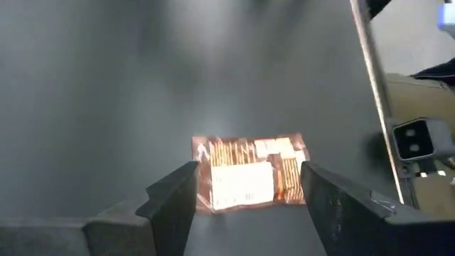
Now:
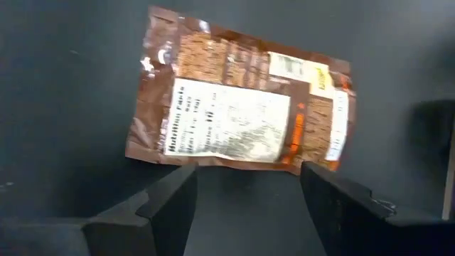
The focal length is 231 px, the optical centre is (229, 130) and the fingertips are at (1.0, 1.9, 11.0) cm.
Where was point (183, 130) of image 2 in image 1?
[220, 195]
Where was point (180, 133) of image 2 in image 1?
[220, 196]
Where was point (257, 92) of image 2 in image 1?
[252, 164]
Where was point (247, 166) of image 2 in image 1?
[258, 206]
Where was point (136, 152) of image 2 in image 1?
[201, 211]
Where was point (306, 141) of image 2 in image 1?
[287, 184]
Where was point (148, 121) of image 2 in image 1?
[204, 194]
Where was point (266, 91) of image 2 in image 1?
[257, 162]
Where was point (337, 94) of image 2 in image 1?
[297, 153]
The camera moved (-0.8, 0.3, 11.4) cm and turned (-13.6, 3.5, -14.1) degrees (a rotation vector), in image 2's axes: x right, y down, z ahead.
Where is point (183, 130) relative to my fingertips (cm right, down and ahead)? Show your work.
Match in image 1: (220, 195)
Lens distortion: small
With the camera's turn undone = (220, 195) rotated by (13.6, -3.5, 14.1) degrees = (198, 134)
Parallax in x = 198 - 183 = 15 px
Pixels from centre = 198 - 229 = -31 px
Depth = (focal length × move right - pixels from centre × move ahead) / parallax = (231 × (-0.8) - (-31) × 11.4) / 15 = (-184.8 - (-353.4)) / 15 = 168.6 / 15 = 11.2 cm
Right of the camera = (x - centre x) × depth / focal length = (183 - 229) × 11.2 / 231 = -2.2 cm
Down from the camera = (y - centre y) × depth / focal length = (130 - 130) × 11.2 / 231 = 0.0 cm
From the fingertips = (right, down, depth) - fingertips = (-2.2, 0.0, 11.2) - (1.0, 1.9, 11.0) = (-3.2, -1.9, 0.2) cm
Between the fingers? maybe
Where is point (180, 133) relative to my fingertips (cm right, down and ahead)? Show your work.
Match in image 1: (220, 196)
Lens distortion: small, but the shift is too small to rely on once the turn is undone
Depth by eye ≈ 11.6 cm
Right of the camera = (x - centre x) × depth / focal length = (180 - 229) × 11.6 / 231 = -2.5 cm
Down from the camera = (y - centre y) × depth / focal length = (133 - 130) × 11.6 / 231 = 0.2 cm
From the fingertips = (right, down, depth) - fingertips = (-2.5, 0.2, 11.6) - (1.0, 1.9, 11.0) = (-3.5, -1.7, 0.6) cm
Between the fingers? maybe
